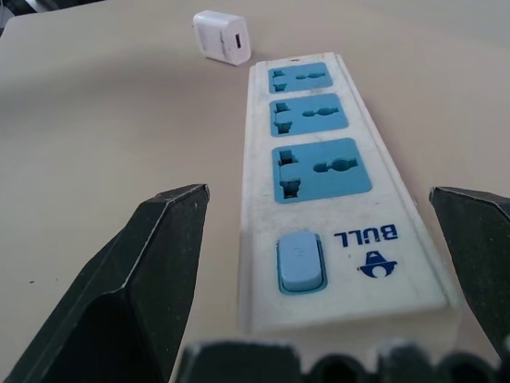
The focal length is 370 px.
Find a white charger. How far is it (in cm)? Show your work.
Position in the image: (222, 38)
Edge pixels: (217, 60), (226, 14)
Size in pixels = √((226 − 217)² + (60 − 14)²) = 47 px
Actual size ≈ 4.2 cm
Depth = focal length × actual size / size in pixels = 370 × 4.2 / 47 = 33.1 cm
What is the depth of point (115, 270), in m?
0.061
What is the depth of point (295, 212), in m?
0.116
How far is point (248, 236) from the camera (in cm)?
11.0
